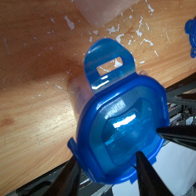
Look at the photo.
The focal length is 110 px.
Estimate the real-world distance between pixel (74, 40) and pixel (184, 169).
about 24.8 inches

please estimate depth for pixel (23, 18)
about 6.3 inches

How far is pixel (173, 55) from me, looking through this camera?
about 10.8 inches

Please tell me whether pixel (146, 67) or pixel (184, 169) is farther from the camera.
pixel (184, 169)

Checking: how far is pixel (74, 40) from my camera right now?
about 7.4 inches

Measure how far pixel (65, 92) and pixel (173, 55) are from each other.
about 11.3 inches

